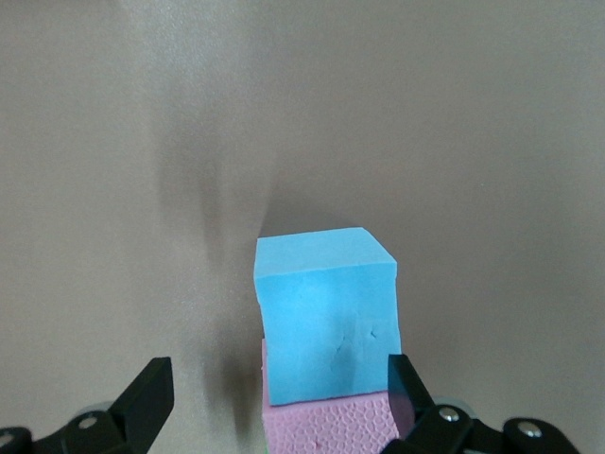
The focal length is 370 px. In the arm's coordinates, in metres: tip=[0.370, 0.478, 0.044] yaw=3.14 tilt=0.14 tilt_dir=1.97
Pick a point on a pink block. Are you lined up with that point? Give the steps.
Pink block: at (331, 430)
Spot straight below the gripper: (280, 361)
Gap right in the image ~ 0.019 m
Gap up in the image ~ -0.018 m
Image right, in the arm's axes = (cos(yaw), sin(yaw)) = (cos(3.14), sin(3.14)) = (-1.000, 0.002)
Image up, in the arm's axes = (-sin(yaw), cos(yaw)) = (-0.002, -1.000)
Move = gap right * image right + gap up * image up = 0.019 * (-1.000, 0.002) + (-0.018) * (-0.002, -1.000) = (-0.019, 0.018) m
New position = tip + move = (0.370, 0.478) + (-0.019, 0.018) = (0.351, 0.496) m
Distance to move = sqrt((-0.019)**2 + 0.018**2) = 0.026 m
Lined up (within 0.02 m)? 0.026 >= 0.02, so no
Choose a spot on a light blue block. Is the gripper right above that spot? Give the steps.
Light blue block: at (326, 313)
Spot straight below the gripper: (280, 361)
Gap right in the image ~ 0.018 m
Gap up in the image ~ 0.031 m
Image right, in the arm's axes = (cos(yaw), sin(yaw)) = (cos(3.14), sin(3.14)) = (-1.000, 0.002)
Image up, in the arm's axes = (-sin(yaw), cos(yaw)) = (-0.002, -1.000)
Move = gap right * image right + gap up * image up = 0.018 * (-1.000, 0.002) + 0.031 * (-0.002, -1.000) = (-0.018, -0.031) m
New position = tip + move = (0.370, 0.478) + (-0.018, -0.031) = (0.352, 0.447) m
Distance to move = sqrt((-0.018)**2 + (-0.031)**2) = 0.036 m
Lined up (within 0.02 m)? 0.036 >= 0.02, so no
